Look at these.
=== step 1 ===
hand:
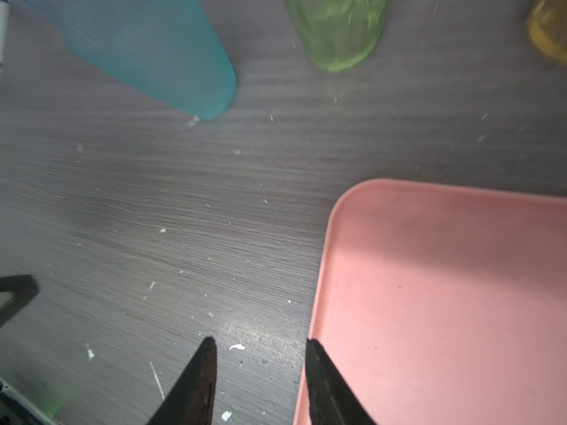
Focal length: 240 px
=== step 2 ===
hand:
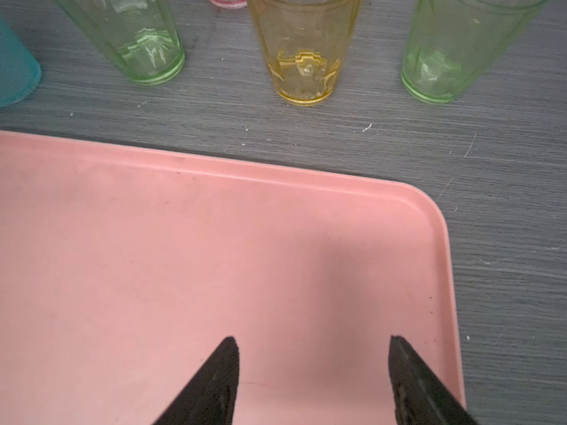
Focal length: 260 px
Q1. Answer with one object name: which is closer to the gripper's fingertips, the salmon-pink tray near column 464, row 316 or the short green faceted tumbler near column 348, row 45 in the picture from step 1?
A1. the salmon-pink tray

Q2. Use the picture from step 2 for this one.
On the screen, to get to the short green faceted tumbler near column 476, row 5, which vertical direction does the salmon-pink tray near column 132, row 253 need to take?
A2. up

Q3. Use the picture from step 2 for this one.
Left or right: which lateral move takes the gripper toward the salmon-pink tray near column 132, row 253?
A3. left

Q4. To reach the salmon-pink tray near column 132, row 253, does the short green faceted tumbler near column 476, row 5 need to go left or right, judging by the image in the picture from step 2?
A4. left

